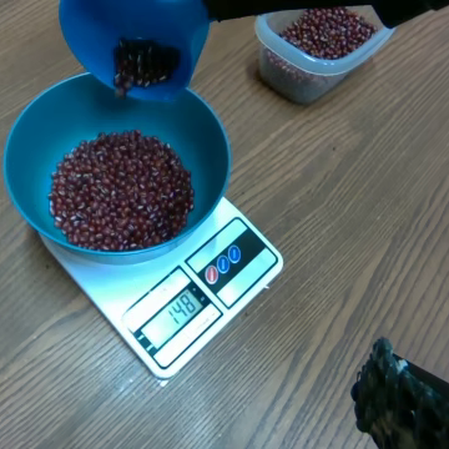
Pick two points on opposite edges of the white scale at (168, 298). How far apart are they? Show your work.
True size ≈ 15.0 cm
Edges: (102, 312), (227, 201)
Size in pixels = sqrt((227 - 102)^2 + (312 - 201)^2) = 167 px
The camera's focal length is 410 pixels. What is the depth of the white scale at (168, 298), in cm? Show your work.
Depth = focal length * true size / size in pixels = 410 * 15.0 / 167 = 36.8 cm
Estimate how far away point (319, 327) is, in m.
0.35
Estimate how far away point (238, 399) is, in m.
0.32
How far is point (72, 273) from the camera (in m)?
0.34
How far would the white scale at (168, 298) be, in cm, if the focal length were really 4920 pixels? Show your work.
Depth = focal length * true size / size in pixels = 4920 * 15.0 / 167 = 441.9 cm
